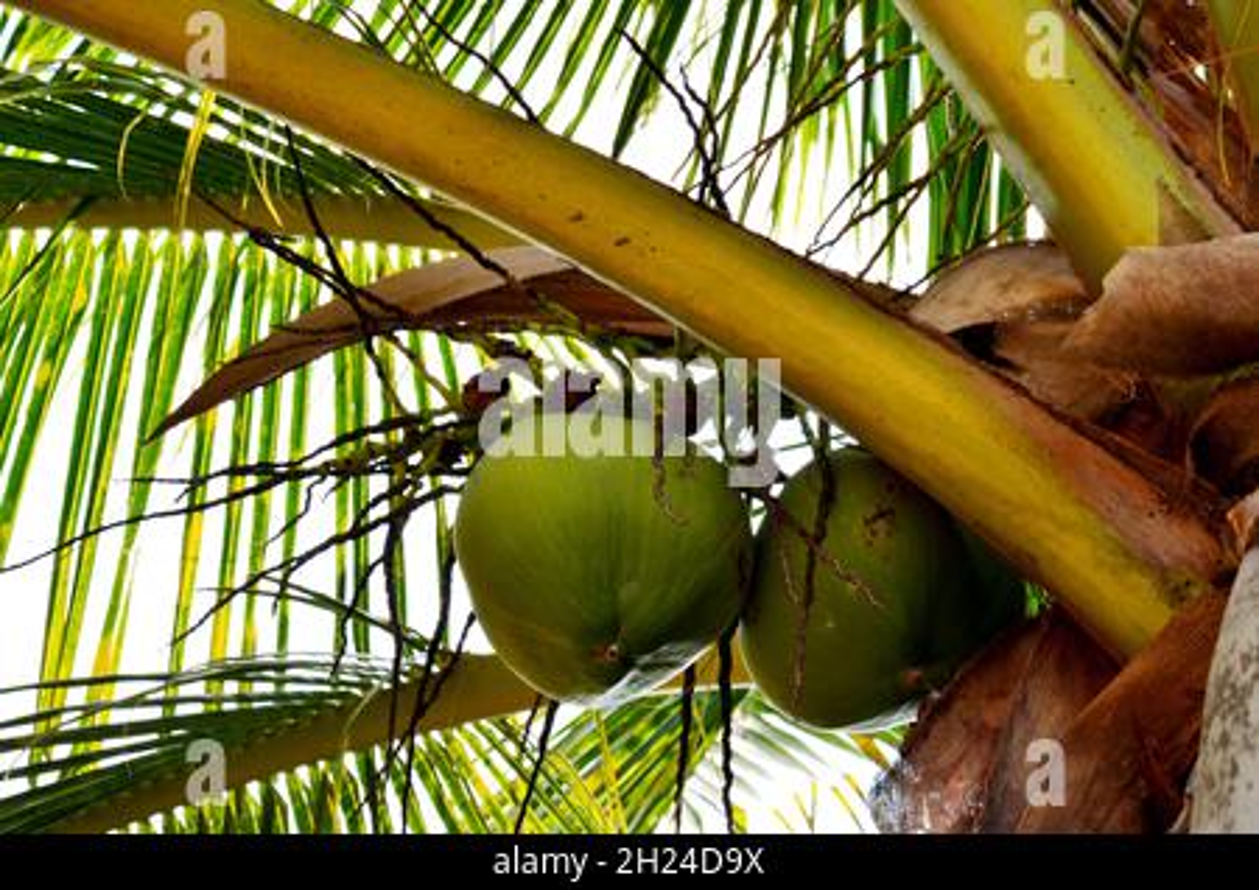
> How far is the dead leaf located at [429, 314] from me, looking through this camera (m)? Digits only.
2.493
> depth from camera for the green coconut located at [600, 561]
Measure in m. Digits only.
2.320
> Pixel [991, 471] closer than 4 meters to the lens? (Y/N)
Y.
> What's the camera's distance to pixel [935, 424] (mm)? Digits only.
2242
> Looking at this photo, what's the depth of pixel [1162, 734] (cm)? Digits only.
216.5
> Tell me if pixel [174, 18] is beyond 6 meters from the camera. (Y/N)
N.
